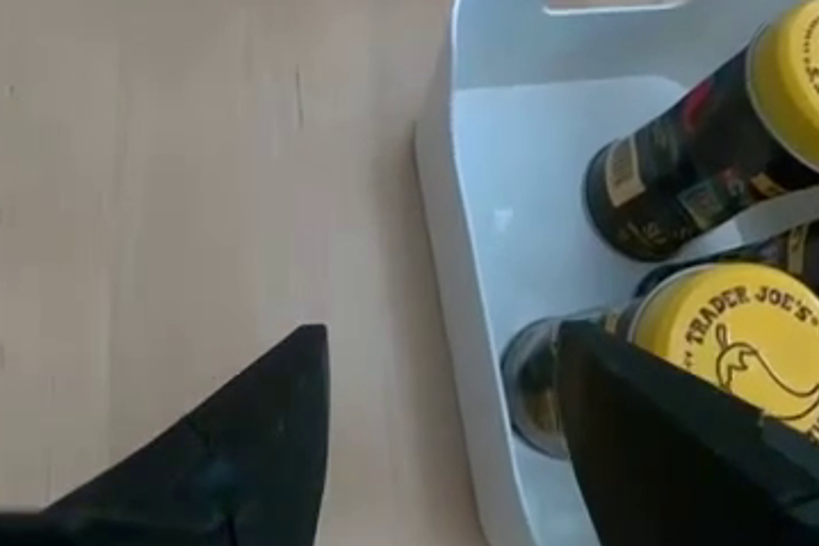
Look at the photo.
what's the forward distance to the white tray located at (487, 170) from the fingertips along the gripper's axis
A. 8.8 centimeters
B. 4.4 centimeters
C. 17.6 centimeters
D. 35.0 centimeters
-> C
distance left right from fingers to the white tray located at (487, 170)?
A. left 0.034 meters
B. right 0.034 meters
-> B
